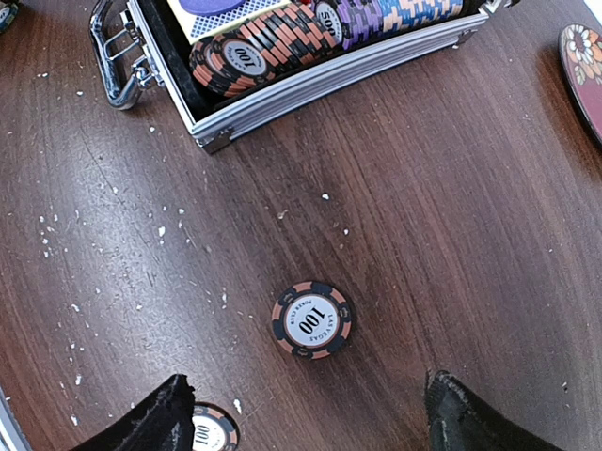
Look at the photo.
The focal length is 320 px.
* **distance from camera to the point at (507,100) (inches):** 7.4
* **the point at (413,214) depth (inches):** 6.8
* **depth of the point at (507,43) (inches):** 7.7
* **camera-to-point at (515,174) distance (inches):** 7.1
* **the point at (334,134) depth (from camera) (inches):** 6.9
